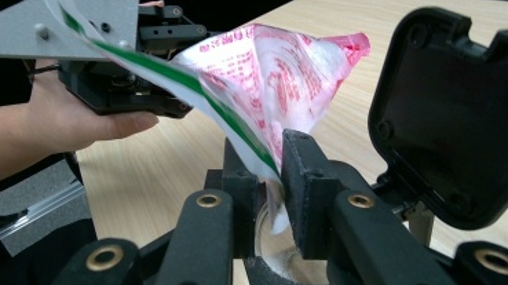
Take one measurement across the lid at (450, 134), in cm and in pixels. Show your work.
Real size ≈ 8.2 cm
Edges: (450, 13), (450, 225)
Size in pixels = 225 - 13 = 212 px
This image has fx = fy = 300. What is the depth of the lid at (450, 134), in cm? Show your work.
Distance = focal length × real size / size in pixels = 300 × 8.2 / 212 = 11.6 cm
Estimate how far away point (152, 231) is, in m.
0.268
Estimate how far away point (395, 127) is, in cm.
14.7
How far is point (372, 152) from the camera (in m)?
0.274
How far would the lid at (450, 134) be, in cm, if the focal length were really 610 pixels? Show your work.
Distance = focal length × real size / size in pixels = 610 × 8.2 / 212 = 23.6 cm
